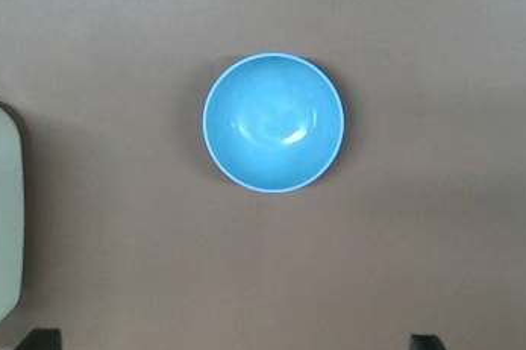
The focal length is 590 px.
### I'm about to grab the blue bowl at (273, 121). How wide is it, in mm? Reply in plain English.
About 137 mm.

